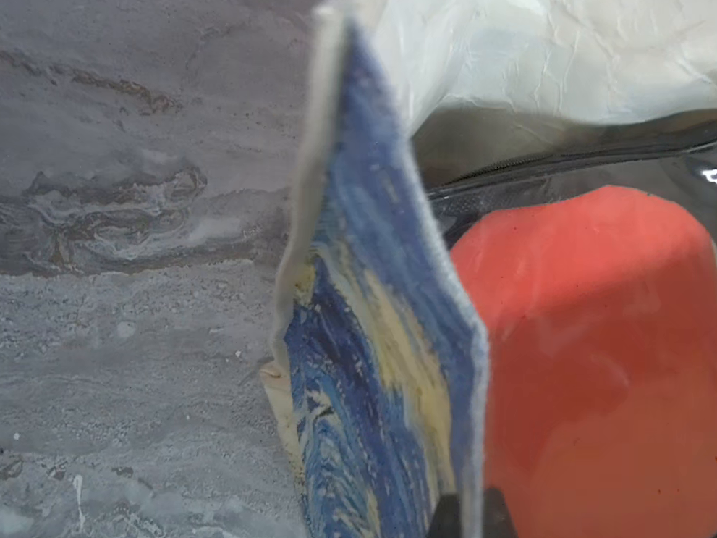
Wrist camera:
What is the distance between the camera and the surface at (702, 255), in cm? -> 18
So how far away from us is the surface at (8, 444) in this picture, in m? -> 0.35
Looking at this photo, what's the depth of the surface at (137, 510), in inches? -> 13
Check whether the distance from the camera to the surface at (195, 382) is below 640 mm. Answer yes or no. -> yes
